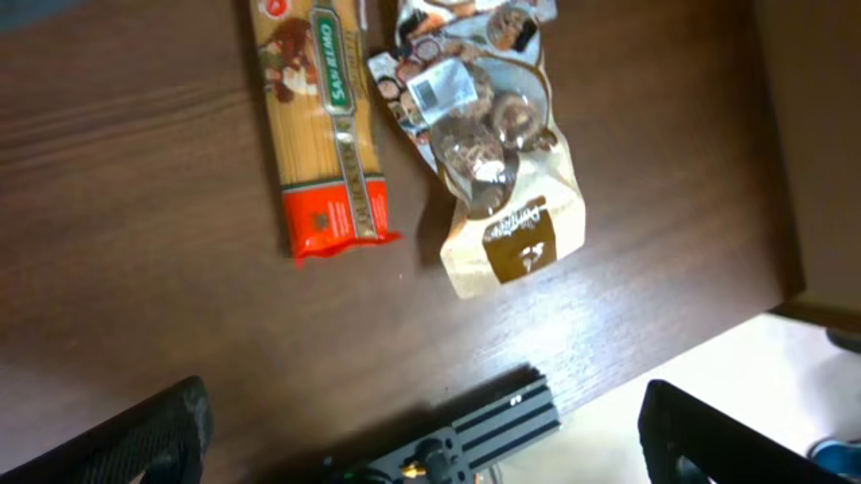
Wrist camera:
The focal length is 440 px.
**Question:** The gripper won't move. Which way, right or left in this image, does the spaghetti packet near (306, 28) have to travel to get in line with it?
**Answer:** right

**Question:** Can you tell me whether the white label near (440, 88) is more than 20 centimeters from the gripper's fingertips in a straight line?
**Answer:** yes

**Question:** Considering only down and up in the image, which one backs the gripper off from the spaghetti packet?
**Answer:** down

